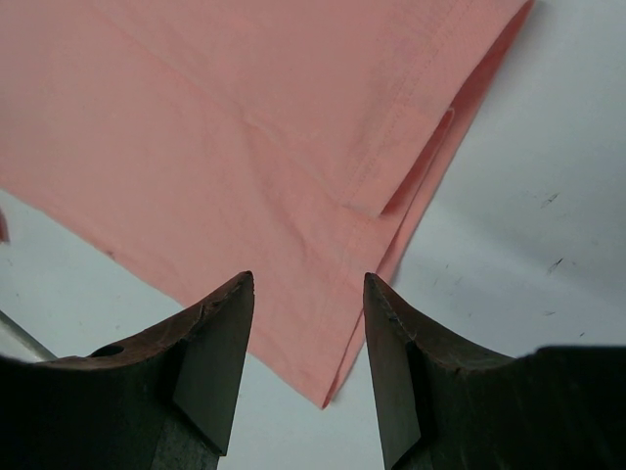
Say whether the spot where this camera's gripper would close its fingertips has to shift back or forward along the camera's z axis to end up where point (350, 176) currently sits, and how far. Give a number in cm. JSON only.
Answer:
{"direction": "forward", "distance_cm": 7.3}

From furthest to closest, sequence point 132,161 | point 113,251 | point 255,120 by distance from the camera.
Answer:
point 113,251, point 132,161, point 255,120

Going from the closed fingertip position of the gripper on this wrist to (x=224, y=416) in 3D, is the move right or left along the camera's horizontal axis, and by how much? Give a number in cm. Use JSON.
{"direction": "left", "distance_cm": 2.2}

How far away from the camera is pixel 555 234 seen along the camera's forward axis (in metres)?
0.203

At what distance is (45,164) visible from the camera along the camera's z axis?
35.0cm

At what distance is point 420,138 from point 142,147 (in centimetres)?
21.6

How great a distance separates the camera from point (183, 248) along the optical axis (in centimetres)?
31.2

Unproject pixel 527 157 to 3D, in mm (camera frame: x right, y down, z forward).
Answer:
(107, -39, 198)

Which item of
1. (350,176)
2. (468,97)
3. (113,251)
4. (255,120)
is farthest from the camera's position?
(113,251)

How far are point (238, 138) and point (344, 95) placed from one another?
82 millimetres

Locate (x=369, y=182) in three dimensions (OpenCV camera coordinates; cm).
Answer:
(2.7, -2.8, 21.5)

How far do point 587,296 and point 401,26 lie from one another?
0.174 meters

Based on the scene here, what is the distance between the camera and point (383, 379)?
0.099m

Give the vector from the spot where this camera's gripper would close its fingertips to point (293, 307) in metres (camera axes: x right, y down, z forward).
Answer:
(-0.015, 0.037, 0.135)

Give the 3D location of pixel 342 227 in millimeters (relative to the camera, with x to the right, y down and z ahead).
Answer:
(14, -3, 249)

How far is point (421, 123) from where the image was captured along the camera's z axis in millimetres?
192

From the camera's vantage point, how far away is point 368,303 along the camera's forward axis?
0.445ft

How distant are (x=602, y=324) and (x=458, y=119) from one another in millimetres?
136

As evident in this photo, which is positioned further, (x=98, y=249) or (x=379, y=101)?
(x=98, y=249)

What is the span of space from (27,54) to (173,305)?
0.243 metres

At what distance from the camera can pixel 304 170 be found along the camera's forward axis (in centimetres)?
24.8

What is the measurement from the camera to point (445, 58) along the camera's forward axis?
0.578ft

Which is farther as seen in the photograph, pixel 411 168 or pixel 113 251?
pixel 113 251

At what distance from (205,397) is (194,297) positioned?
247 millimetres

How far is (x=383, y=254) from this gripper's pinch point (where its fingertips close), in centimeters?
10.2

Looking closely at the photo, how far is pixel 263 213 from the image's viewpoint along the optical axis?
0.890ft

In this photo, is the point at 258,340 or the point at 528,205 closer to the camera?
the point at 528,205
